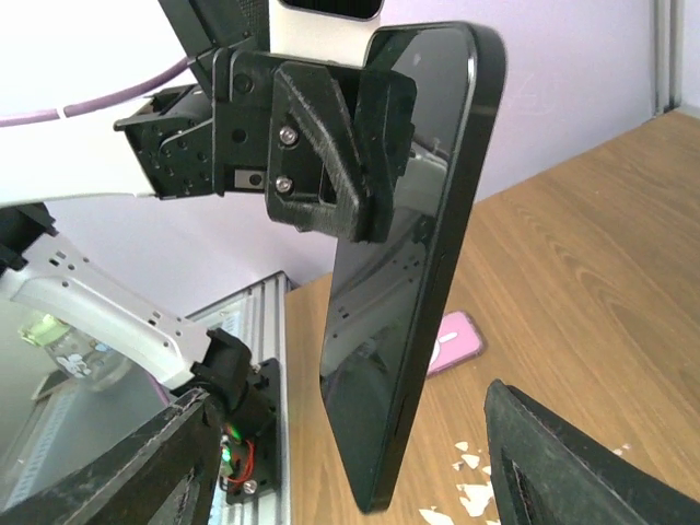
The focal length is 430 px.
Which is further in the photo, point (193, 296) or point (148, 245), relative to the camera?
point (193, 296)

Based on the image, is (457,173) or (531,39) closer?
(457,173)

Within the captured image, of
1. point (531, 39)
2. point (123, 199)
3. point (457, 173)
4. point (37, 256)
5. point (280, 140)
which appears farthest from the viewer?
point (123, 199)

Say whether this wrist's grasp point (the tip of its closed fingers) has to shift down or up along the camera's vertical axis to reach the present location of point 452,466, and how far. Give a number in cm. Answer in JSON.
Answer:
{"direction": "down", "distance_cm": 16.6}

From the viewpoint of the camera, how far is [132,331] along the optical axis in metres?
0.424

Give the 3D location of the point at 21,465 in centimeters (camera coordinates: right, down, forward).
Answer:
(-56.5, 34.4, 72.5)

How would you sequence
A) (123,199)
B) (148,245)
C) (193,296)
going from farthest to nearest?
1. (193,296)
2. (148,245)
3. (123,199)

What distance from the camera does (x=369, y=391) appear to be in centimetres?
13.5

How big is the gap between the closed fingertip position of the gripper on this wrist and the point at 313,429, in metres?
0.463

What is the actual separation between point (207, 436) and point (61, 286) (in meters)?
0.386

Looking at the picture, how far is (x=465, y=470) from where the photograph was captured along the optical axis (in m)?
0.409

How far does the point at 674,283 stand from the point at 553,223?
177 mm

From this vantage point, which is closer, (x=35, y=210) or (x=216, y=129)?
(x=216, y=129)

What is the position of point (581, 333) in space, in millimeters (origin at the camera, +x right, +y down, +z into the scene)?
(249, 75, 462)

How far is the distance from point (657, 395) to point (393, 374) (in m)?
0.388

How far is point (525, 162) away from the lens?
2.447ft

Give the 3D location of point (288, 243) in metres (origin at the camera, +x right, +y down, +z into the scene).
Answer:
(-0.116, -0.038, 0.782)

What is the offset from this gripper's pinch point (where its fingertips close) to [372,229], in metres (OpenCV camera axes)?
(0.006, -0.044, 0.035)

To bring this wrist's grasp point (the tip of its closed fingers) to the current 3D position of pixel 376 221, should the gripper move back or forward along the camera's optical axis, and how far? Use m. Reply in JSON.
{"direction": "forward", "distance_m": 0.033}

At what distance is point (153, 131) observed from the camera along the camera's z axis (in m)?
0.266

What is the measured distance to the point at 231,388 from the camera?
18.59 inches

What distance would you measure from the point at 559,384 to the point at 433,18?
0.508 metres

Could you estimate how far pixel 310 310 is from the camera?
0.701 m

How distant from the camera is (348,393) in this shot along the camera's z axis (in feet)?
0.511

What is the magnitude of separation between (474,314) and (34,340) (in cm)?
71.3

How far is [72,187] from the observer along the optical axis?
12.27 inches

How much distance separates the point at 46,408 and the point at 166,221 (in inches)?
18.32
